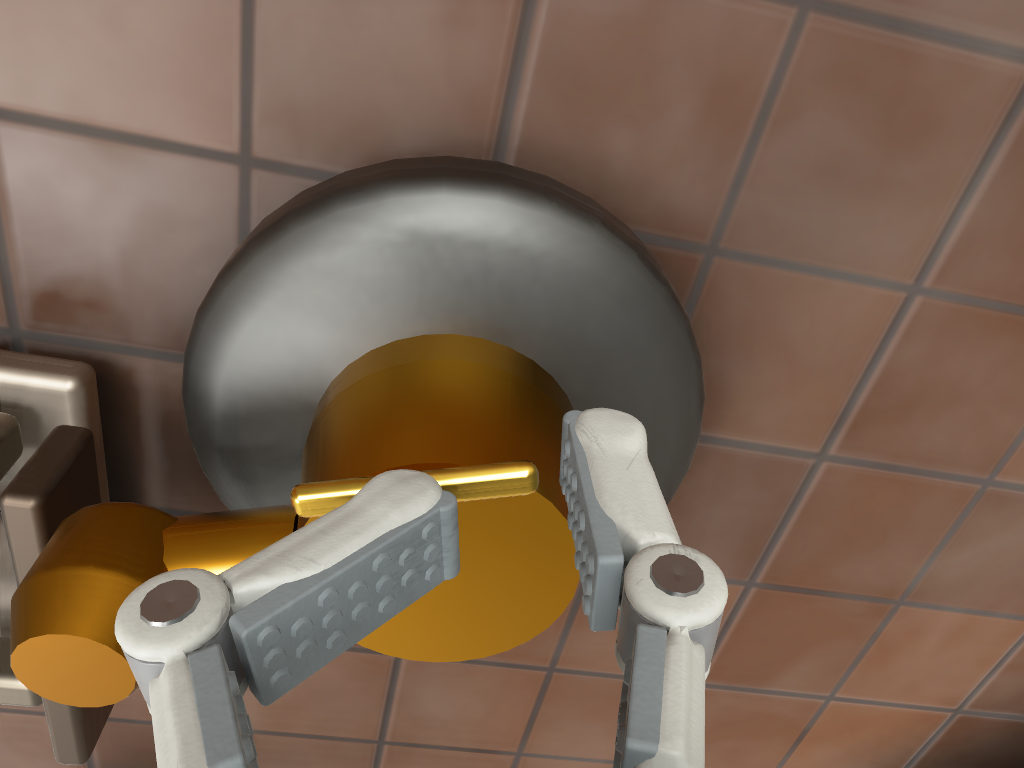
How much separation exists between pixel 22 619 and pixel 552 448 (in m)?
0.094

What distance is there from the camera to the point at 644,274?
14.8 centimetres

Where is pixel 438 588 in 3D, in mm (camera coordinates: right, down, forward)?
(-14, 38, 137)

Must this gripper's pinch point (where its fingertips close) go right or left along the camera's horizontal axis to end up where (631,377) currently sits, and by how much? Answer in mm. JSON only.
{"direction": "right", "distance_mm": 33}

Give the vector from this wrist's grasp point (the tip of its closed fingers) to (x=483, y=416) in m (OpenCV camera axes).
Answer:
(0.003, -0.011, 0.012)

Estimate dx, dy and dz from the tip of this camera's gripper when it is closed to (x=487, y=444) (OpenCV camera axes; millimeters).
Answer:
(4, -6, 7)

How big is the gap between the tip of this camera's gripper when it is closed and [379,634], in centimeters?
4.5

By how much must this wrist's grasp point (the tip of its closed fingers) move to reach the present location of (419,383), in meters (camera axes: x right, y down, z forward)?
(-0.009, -0.017, 0.016)

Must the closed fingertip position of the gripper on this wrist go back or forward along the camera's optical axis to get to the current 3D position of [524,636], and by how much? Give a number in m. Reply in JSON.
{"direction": "forward", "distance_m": 0.027}

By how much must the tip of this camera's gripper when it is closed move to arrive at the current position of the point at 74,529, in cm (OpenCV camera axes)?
(-7.1, 1.0, 1.5)

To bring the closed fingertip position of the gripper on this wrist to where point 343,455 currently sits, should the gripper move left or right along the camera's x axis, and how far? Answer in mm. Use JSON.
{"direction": "left", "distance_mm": 21}

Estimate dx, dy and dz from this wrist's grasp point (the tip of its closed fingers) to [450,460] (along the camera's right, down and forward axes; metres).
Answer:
(-0.002, -0.004, 0.003)

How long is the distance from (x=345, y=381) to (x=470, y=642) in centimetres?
5.7

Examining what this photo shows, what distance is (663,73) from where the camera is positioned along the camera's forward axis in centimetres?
14.2

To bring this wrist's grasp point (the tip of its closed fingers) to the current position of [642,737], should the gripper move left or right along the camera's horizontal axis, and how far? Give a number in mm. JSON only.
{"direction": "right", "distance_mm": 22}

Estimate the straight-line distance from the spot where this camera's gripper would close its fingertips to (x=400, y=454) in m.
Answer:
0.012

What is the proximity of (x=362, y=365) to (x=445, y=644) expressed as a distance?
0.058 m

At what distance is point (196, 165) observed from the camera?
148 millimetres

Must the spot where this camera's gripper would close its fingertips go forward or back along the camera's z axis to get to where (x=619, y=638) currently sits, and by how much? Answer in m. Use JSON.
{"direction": "back", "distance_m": 0.021}

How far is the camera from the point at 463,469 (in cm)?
11.6
